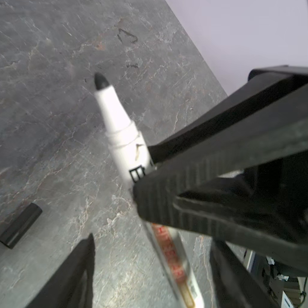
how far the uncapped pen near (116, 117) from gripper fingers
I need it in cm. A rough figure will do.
Around 6 cm, I'd say.
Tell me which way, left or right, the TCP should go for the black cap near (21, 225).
I'd say left.
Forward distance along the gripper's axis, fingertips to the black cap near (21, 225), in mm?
60 mm.
